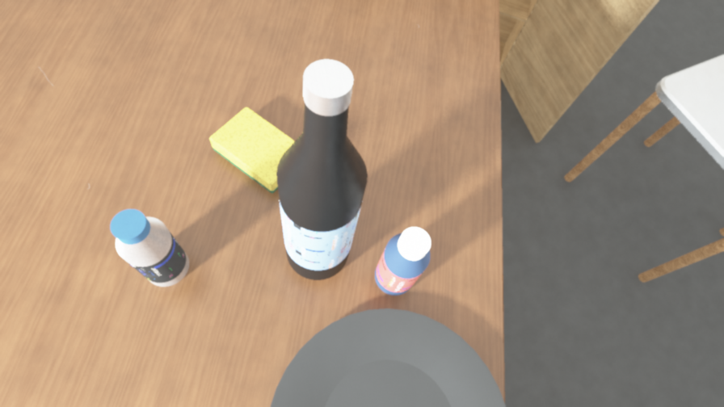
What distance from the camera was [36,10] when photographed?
2.110 feet

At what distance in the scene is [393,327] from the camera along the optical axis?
19.05 inches

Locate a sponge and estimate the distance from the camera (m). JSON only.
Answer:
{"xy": [252, 147], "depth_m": 0.551}

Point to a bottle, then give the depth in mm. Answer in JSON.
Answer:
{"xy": [322, 177], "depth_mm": 322}

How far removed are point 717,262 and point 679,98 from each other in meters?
0.68

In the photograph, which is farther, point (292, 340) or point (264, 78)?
point (264, 78)

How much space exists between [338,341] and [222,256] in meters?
0.17

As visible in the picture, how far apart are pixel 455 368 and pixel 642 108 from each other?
100.2 centimetres

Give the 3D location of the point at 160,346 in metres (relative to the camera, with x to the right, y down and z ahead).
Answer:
(-0.215, 0.152, 0.462)

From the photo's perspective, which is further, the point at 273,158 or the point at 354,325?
the point at 273,158

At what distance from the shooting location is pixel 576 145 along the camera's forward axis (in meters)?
1.54

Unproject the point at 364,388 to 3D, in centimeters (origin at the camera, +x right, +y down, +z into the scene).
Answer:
(0.2, 19.7, 46.3)

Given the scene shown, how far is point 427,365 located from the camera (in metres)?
0.48

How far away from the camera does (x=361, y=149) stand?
600 millimetres

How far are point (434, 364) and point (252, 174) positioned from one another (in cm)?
31.3

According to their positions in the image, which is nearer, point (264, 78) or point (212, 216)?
point (212, 216)

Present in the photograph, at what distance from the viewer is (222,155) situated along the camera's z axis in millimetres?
566

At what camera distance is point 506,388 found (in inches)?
45.22

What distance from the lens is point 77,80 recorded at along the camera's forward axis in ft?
1.96
